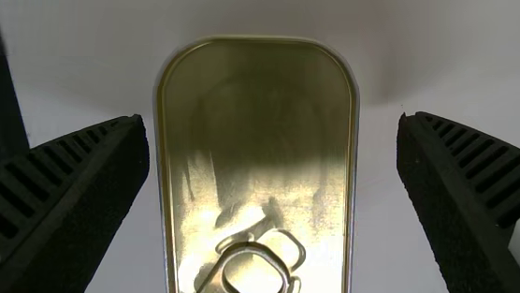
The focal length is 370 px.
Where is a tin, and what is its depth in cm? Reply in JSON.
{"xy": [256, 148], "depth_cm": 10.4}
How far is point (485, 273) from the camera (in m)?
0.062
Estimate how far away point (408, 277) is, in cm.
16.7
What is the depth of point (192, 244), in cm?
10.9
